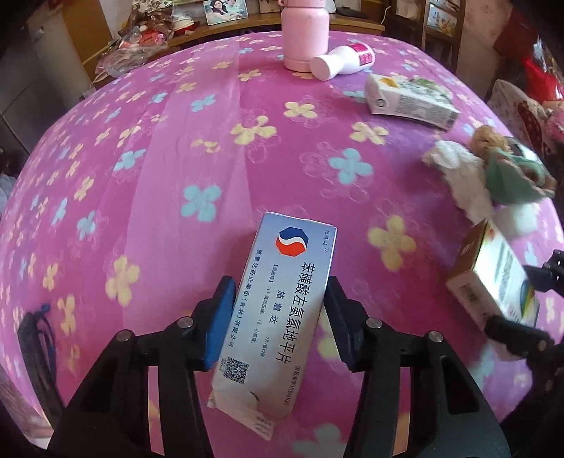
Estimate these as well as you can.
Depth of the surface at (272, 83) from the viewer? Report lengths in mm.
247

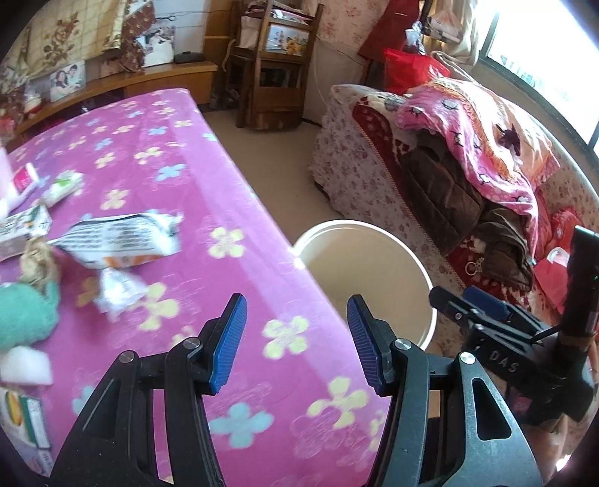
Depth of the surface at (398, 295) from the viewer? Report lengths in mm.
425

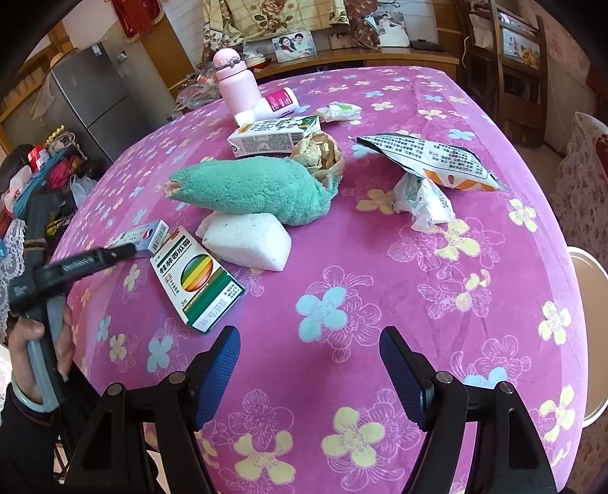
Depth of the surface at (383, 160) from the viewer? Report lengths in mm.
223

